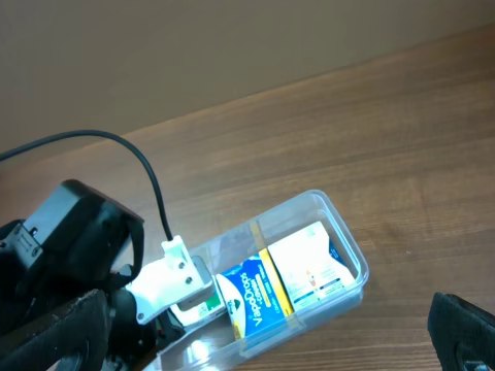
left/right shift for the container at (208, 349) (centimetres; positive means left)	9.0
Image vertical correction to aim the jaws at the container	down
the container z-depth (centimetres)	43.0
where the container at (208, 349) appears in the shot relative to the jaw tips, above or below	below
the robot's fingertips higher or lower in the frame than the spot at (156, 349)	higher
